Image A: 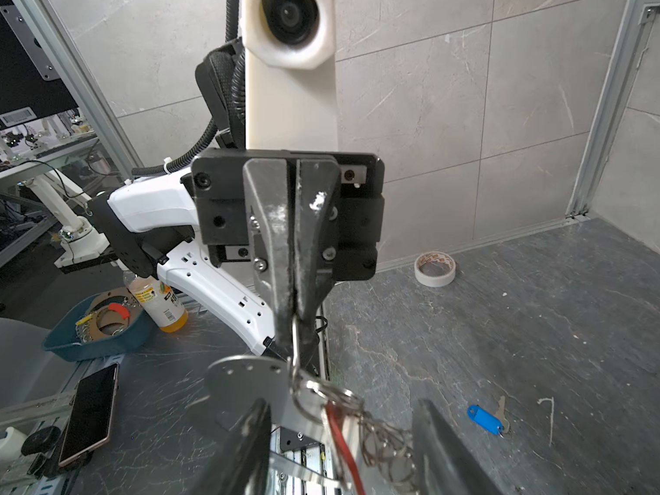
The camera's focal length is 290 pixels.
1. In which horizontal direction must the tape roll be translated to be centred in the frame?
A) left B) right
A
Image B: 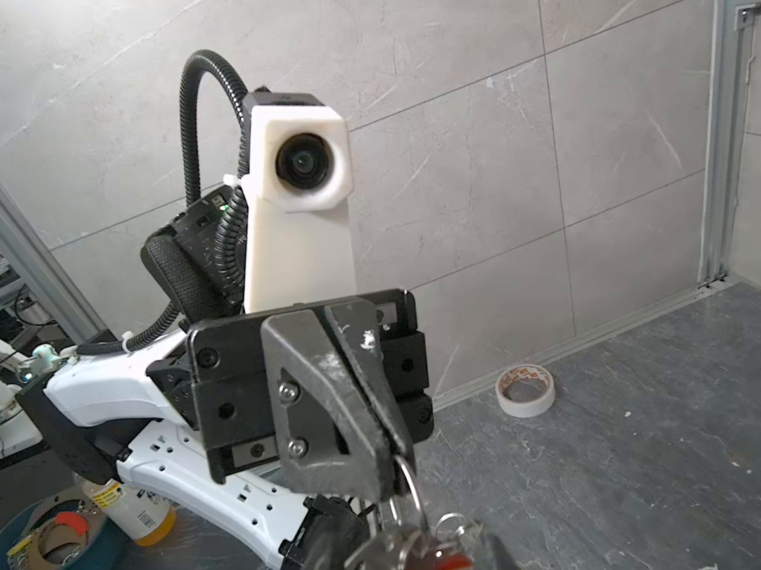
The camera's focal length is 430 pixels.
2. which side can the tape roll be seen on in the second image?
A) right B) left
A
